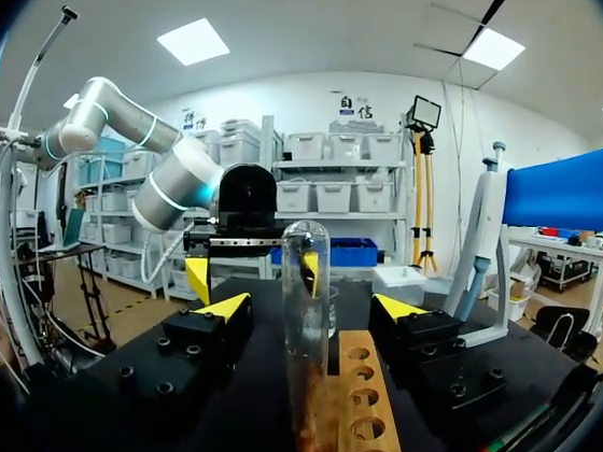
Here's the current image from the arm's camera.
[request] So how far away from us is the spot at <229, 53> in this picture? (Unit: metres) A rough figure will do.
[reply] 1.81 m
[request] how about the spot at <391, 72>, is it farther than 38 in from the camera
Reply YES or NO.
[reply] YES
